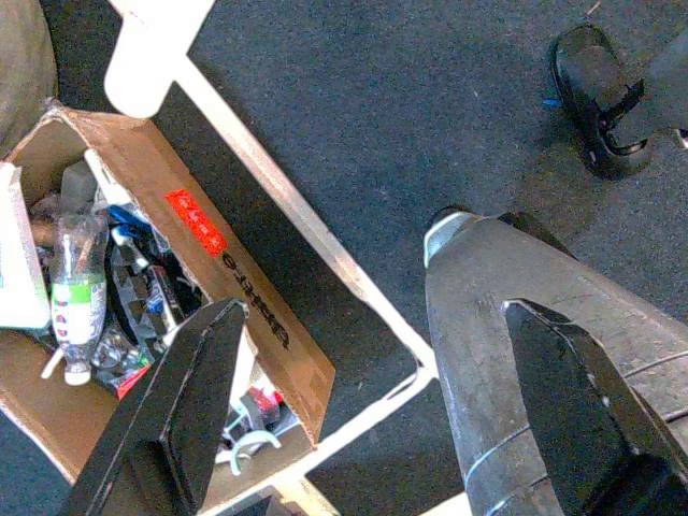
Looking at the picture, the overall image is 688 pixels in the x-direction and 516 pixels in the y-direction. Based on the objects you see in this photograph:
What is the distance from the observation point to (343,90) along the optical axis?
21.12 inches

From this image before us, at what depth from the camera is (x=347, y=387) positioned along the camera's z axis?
614 mm

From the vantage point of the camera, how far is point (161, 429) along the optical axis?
66 mm

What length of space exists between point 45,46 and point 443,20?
0.47 metres

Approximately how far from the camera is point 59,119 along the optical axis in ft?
1.30

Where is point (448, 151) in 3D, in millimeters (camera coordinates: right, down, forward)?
(128, -129, 541)

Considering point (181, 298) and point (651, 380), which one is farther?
point (181, 298)

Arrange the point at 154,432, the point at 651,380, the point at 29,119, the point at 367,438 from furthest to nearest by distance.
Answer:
the point at 367,438 → the point at 29,119 → the point at 651,380 → the point at 154,432

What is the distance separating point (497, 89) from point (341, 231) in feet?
0.85

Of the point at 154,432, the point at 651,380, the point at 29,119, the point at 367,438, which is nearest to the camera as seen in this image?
the point at 154,432

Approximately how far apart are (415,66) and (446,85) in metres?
0.04

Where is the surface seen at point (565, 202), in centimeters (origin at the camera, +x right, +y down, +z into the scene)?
(27.6, -6.4, 54.2)

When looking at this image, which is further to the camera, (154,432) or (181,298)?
(181,298)

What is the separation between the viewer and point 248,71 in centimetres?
54.1

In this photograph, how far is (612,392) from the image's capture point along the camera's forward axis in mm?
72

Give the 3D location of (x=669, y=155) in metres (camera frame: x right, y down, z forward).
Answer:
(0.388, -0.118, 0.516)

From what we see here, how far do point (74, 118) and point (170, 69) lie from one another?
182 millimetres

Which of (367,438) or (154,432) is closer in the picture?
(154,432)

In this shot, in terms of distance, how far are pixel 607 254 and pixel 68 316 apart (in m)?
0.65

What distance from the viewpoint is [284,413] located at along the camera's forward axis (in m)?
0.53

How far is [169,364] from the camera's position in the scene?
0.08 meters

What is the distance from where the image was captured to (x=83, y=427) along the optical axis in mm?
518

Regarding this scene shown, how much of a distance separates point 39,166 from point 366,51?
387mm
